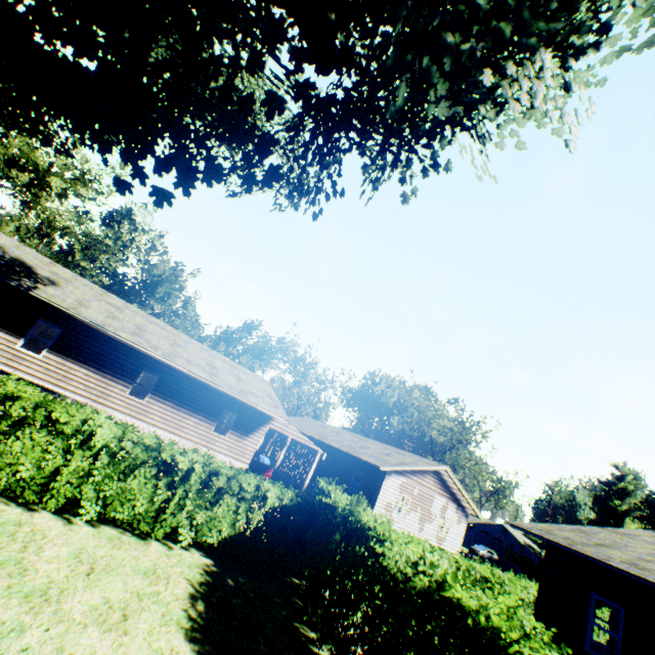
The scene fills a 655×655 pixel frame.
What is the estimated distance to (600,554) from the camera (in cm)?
1004

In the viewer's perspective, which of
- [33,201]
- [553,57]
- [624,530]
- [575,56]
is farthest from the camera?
[33,201]

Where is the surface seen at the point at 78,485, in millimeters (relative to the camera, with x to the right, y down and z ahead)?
(-5933, 3764, 7797)

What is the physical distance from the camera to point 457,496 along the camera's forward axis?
26.4 meters

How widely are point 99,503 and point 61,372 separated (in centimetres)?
1101

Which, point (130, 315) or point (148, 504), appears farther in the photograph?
point (130, 315)

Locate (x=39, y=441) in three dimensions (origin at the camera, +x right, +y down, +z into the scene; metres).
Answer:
(-6.67, 2.64, 7.58)

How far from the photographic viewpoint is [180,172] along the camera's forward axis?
923 centimetres

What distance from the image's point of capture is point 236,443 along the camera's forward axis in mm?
19969

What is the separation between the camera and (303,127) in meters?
8.05

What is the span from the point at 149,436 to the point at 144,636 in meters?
4.23

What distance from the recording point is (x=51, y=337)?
2341 cm

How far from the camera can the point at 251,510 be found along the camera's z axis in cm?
985

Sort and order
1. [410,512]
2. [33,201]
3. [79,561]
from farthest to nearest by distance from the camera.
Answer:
[33,201], [410,512], [79,561]

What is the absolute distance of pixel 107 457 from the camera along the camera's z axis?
26.5 feet

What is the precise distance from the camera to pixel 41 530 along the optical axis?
6801 millimetres

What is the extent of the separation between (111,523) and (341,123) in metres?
12.0

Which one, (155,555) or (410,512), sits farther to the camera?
(410,512)

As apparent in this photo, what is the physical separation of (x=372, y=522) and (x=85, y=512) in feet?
21.7

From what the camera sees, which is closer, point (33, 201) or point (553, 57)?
point (553, 57)

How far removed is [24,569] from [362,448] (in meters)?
23.6

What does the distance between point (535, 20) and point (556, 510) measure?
9900cm

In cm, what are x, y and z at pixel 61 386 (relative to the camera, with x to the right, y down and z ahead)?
(-1278, 283, 1577)
